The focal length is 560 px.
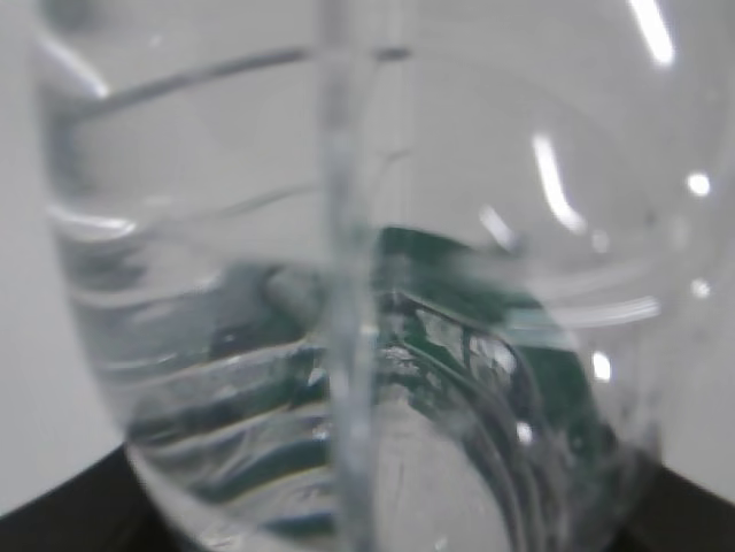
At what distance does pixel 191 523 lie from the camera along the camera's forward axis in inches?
3.17

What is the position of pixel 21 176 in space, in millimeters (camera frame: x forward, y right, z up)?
(302, -185, 42)

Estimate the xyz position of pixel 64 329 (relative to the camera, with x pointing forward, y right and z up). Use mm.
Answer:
(361, -194, -47)

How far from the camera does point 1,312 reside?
1.003ft

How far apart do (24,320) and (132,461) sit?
0.970 feet

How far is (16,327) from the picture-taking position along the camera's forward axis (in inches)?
12.52

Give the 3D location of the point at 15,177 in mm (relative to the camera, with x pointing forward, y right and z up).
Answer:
(303, -189, 41)

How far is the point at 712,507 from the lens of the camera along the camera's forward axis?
0.07m

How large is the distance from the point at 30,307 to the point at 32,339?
1.9 centimetres

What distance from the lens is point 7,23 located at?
0.997 feet

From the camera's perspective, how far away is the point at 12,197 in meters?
0.31

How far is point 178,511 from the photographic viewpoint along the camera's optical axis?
75mm

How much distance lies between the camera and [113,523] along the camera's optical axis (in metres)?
0.06

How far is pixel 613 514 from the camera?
0.07 metres

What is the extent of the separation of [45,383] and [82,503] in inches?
12.74

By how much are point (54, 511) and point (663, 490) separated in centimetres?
7.3
